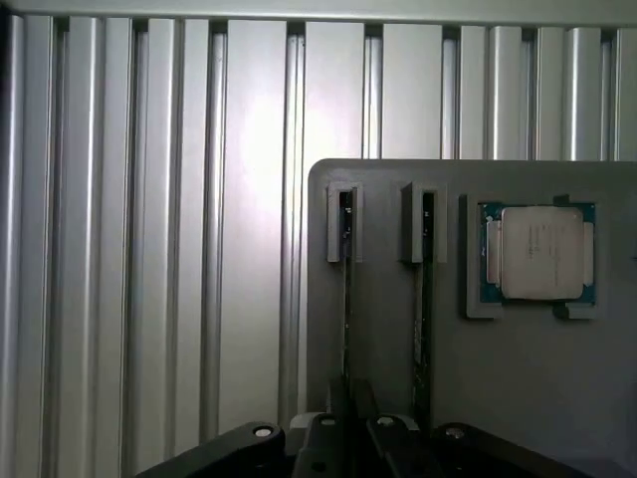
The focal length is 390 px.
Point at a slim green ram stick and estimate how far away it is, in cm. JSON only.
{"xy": [345, 299], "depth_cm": 19.0}
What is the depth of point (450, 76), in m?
0.20
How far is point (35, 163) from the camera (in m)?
0.20
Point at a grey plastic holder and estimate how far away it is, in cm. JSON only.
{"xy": [517, 397], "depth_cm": 18.9}
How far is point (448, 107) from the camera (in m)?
0.20
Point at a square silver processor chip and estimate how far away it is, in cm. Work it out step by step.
Position in the image: (538, 253)
Edge pixels: (543, 206), (543, 300)
Size in the image = 300 - 206 = 94 px
Physical size ≈ 4.2 cm
Depth = focal length · physical size / size in the image = 390 · 4.2 / 94 = 17.4 cm
